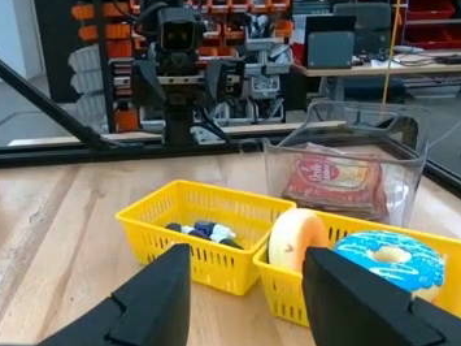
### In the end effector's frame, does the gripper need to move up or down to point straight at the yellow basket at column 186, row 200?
Down.

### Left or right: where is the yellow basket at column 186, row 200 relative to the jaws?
Left.

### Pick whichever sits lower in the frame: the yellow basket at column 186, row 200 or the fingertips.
The fingertips.

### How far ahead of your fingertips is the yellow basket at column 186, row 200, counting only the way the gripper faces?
14 inches.

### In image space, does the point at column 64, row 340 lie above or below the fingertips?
Below.

